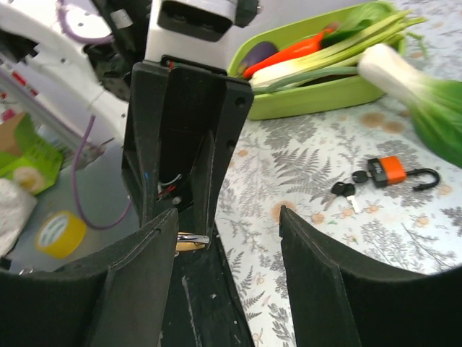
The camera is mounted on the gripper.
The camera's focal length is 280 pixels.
**The thin key at <349, 189> would fall on which page of a book spread, right or left, if the image is printed as-is?**
right

**In a list sorted by decreasing x-coordinate, would an object exactly at the image centre come after or before the bok choy at <432, 99>?**
after

**In pixel coordinates with the origin at the top-left and y increasing downward, which has the larger y value: the bok choy at <432, 99> or the thin key at <349, 189>?**
the thin key

**Tallying items from right to left across the image, does the bok choy at <432, 99> get tallied before the thin key at <349, 189>?**
yes

